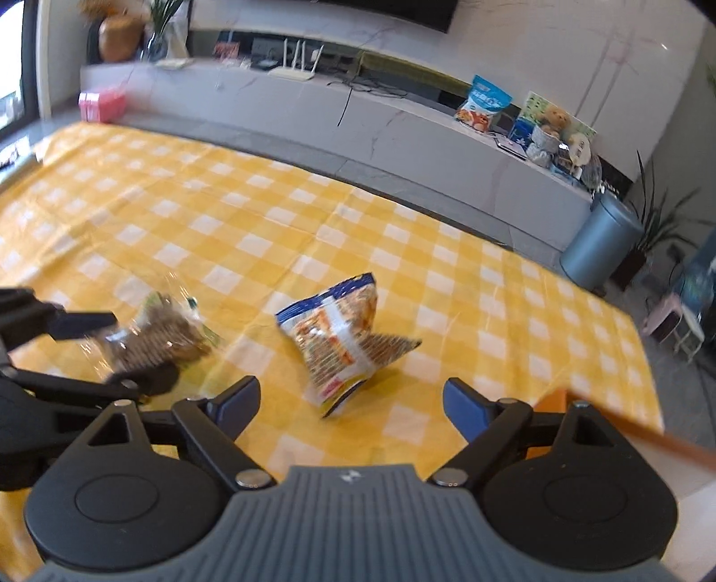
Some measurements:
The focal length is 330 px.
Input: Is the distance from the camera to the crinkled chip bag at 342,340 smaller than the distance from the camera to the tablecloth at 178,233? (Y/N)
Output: Y.
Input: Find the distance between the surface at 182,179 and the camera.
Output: The surface at 182,179 sits about 36.8 cm away.
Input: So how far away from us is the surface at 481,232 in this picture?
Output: The depth is 128.4 cm.
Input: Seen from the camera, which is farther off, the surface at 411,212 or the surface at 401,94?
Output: The surface at 401,94 sits farther back.
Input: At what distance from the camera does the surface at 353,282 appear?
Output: The surface at 353,282 sits about 26.3 cm away.
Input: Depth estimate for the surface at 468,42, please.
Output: About 108.4 cm from the camera.
